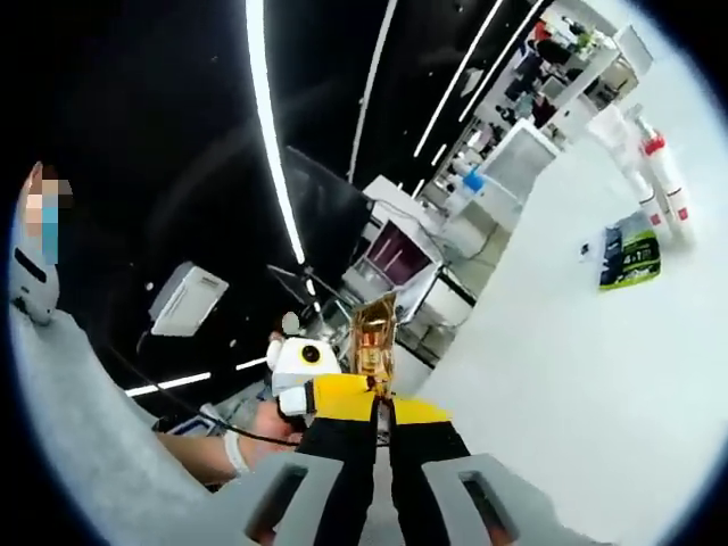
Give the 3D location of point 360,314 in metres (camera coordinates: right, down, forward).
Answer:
(-0.013, 0.020, 0.162)

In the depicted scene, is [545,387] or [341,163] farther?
[341,163]

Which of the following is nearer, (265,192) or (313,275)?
(313,275)

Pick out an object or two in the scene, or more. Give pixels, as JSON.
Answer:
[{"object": "white bottles", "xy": [648, 182]}]

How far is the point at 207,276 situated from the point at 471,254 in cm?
375.6

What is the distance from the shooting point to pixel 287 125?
2.035 meters

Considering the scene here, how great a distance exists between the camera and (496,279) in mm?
638

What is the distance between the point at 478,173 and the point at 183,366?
198.92 inches

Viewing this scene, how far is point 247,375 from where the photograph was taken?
4.479 meters

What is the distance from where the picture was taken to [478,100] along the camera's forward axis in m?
4.034

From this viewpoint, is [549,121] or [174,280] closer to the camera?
[549,121]

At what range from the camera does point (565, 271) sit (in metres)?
0.353

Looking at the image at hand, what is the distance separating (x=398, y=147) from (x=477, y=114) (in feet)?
7.134

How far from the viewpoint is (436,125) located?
183.34 inches

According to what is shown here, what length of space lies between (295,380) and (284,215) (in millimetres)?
3088

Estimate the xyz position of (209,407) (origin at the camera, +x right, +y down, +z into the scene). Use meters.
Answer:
(-3.243, 2.356, 3.306)

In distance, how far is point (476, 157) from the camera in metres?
4.448

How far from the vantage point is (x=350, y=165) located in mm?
3772
